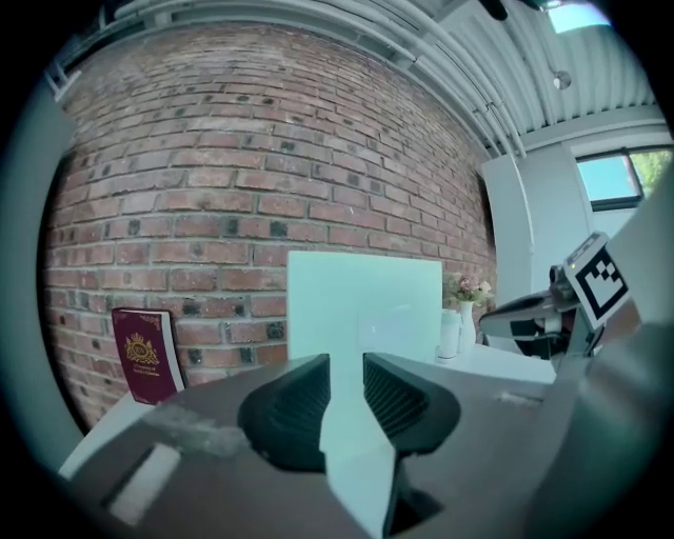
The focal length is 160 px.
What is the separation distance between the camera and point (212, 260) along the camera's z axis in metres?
0.28

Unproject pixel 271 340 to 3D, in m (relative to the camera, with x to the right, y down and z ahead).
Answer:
(-0.161, 0.155, 0.332)

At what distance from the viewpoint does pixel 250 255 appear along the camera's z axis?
1.041ft

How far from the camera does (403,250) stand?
50.5cm

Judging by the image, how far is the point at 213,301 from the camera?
0.28 meters

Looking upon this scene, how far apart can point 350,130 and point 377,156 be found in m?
0.13

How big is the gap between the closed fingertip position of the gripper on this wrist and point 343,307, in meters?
0.07

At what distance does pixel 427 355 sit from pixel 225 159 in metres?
0.59

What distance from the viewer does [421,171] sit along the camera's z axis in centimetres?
56.7

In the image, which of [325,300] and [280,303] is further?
[280,303]

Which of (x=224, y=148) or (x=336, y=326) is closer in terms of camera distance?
(x=336, y=326)

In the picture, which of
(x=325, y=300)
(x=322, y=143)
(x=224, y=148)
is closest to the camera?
(x=325, y=300)

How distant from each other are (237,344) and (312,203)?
377 millimetres

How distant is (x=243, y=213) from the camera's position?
0.31m

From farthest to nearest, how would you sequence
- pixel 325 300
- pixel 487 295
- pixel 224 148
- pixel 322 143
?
pixel 487 295 → pixel 322 143 → pixel 224 148 → pixel 325 300

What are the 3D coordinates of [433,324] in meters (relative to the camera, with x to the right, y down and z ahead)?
(0.155, 0.087, 0.239)

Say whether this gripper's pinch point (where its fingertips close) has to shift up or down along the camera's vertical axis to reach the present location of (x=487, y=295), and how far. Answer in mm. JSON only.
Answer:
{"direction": "down", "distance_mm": 29}

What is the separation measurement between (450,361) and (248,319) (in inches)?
24.09

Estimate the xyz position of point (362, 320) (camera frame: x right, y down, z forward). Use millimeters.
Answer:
(26, 57, 186)

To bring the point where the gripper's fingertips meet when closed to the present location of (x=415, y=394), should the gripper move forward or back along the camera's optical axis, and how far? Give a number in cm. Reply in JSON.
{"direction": "back", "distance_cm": 5.5}

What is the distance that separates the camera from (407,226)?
514 mm

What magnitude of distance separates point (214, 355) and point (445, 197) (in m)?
1.02

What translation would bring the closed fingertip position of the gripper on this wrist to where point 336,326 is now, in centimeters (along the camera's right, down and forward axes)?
(-1.3, 0.7, 6.3)

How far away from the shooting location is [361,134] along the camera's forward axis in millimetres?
440

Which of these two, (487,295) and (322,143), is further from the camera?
(487,295)

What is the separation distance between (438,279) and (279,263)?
320 mm

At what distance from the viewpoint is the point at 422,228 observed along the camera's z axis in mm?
551
